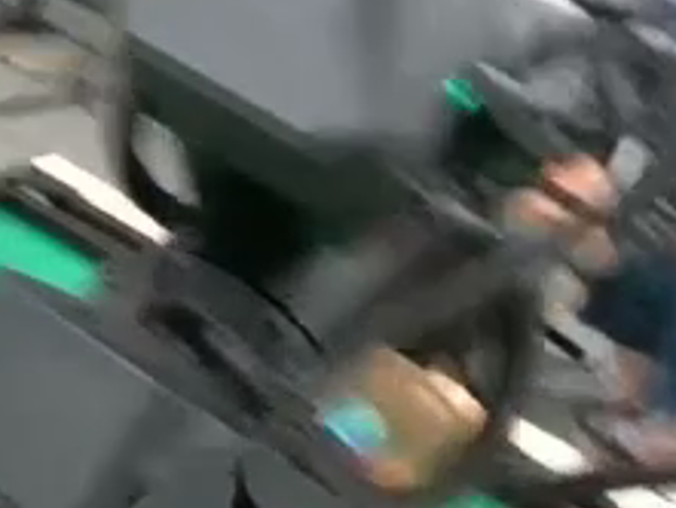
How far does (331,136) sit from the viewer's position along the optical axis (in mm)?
170

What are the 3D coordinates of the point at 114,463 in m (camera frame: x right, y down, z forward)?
(-0.037, 0.035, 0.160)

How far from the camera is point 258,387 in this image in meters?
0.184

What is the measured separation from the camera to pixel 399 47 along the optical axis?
17.4 cm

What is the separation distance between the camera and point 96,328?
6.68 inches

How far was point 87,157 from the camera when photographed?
3.517m

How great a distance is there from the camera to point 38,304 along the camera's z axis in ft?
0.543

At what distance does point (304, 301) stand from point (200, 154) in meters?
0.050

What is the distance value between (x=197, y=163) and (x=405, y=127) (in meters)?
0.040

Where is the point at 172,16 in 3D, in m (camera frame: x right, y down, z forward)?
(-0.029, -0.041, 0.171)

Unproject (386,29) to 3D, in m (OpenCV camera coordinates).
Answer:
(0.007, -0.038, 0.174)

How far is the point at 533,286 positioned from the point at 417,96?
7.8cm

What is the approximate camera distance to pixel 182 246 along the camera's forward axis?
0.213 m

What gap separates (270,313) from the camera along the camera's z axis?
0.211 metres

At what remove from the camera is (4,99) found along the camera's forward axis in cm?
365.0

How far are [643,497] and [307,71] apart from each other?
728mm
